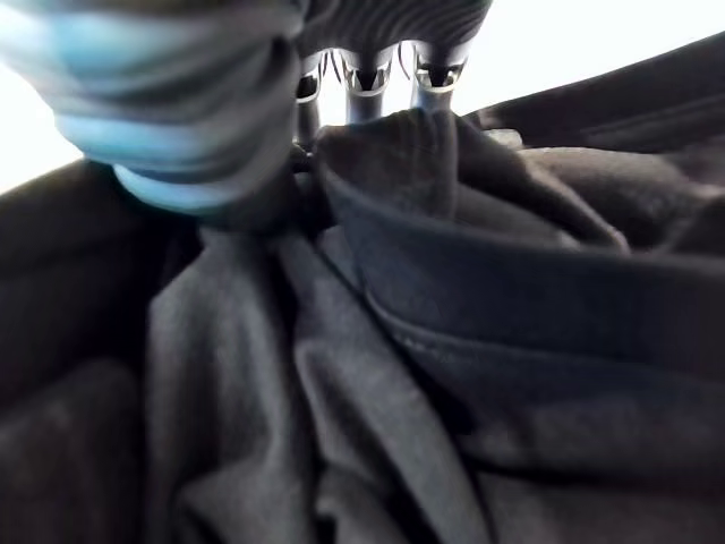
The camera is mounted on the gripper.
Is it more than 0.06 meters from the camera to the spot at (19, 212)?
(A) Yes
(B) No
B
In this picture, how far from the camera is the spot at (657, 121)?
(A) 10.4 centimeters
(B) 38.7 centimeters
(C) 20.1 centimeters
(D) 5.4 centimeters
A
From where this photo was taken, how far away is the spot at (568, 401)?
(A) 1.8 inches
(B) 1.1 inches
A
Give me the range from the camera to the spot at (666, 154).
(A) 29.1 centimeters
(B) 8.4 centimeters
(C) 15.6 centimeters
B
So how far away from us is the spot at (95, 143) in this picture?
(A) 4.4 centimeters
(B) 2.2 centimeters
A
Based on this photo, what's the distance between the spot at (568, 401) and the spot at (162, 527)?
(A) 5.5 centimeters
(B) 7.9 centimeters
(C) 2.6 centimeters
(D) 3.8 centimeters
A
